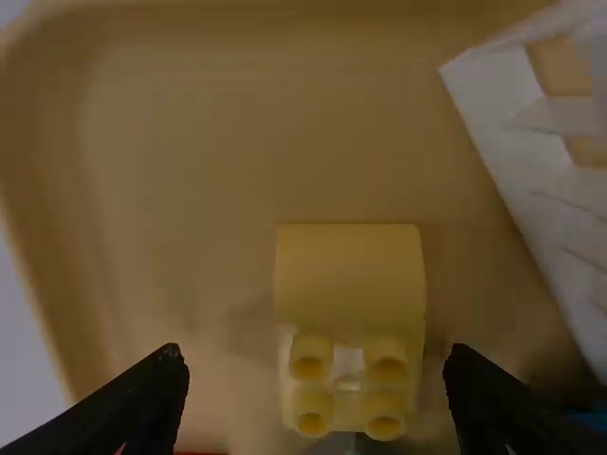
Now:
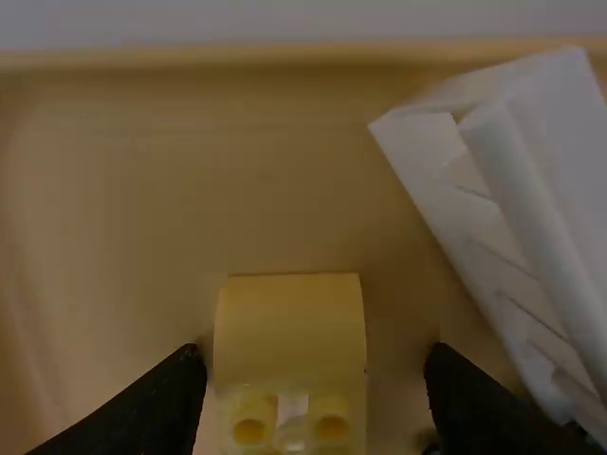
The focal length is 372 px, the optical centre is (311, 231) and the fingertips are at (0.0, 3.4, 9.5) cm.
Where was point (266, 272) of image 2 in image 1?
[320, 220]
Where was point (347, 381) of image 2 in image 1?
[404, 327]
